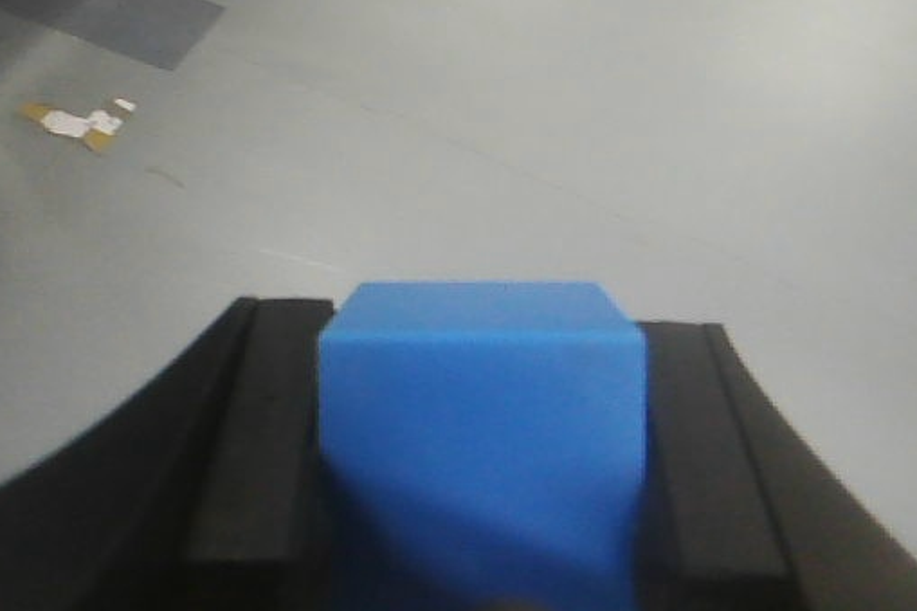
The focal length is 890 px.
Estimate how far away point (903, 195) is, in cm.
130.6
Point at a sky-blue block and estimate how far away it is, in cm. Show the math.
Pixel: (481, 404)
Edges: (326, 467), (644, 467)
Span in the image = 644 - 326 = 318 px
Actual span ~ 3.4 cm
Depth = focal length * actual span / span in the image = 890 * 3.4 / 318 = 9.5 cm
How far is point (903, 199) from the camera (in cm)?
130.1
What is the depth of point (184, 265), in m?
1.166
